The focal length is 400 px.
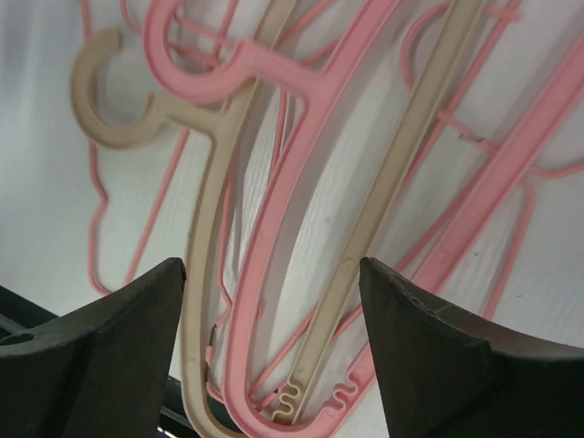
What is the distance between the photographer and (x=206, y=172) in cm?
24.8

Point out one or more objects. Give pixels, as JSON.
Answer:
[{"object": "beige hanger", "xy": [209, 209]}, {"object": "thick pink hanger", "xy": [297, 146]}]

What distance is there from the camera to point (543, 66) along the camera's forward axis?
20.4 centimetres

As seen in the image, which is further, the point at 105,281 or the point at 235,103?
the point at 105,281

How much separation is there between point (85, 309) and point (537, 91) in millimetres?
226

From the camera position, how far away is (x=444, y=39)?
0.704ft

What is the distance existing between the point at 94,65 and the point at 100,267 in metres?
0.15

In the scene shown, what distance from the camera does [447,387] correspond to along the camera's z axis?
7.6 cm

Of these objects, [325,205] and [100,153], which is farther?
[100,153]

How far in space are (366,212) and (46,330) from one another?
0.608 feet

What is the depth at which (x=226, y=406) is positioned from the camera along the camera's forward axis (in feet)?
0.87

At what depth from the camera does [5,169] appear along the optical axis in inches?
12.31

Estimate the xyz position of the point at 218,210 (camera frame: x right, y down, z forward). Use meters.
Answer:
(-0.048, -0.006, 0.254)

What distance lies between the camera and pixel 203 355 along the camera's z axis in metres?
0.27

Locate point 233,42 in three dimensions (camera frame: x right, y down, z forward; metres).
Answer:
(-0.037, -0.111, 0.246)

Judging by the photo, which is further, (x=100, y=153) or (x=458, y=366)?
(x=100, y=153)

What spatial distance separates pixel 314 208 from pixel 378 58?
0.09m

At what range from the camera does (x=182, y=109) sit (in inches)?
9.88
